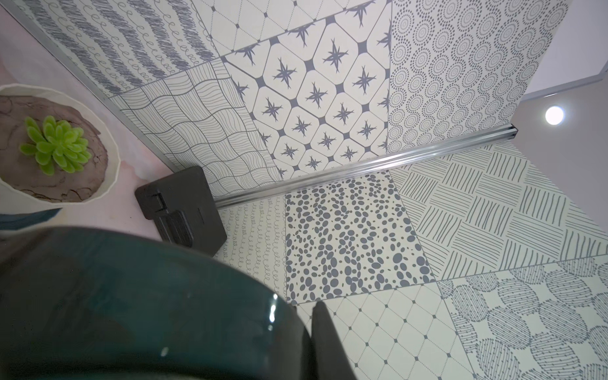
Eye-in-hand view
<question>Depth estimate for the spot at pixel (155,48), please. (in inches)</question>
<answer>Roughly 16.5 in</answer>
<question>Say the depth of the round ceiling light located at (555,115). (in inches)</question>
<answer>Roughly 24.7 in</answer>
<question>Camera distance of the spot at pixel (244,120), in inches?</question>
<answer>Roughly 21.8 in</answer>
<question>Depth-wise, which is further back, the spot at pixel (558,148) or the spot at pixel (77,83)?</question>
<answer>The spot at pixel (558,148)</answer>
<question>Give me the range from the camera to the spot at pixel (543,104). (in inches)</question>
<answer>Roughly 25.7 in</answer>
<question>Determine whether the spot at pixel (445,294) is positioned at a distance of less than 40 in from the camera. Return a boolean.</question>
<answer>True</answer>
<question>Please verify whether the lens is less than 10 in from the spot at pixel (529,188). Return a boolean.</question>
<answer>False</answer>
